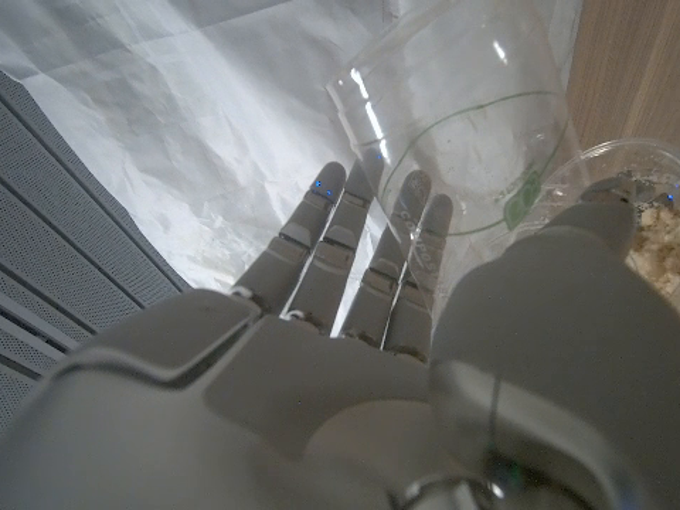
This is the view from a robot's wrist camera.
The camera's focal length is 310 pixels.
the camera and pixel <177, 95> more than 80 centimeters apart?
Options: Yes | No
No
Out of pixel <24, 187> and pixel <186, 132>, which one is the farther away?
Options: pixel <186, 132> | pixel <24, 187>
pixel <24, 187>
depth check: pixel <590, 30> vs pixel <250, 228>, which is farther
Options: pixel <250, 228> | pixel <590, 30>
pixel <250, 228>
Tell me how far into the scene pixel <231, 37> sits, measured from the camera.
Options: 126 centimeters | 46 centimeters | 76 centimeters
46 centimeters
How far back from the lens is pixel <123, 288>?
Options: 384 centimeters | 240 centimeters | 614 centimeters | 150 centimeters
150 centimeters
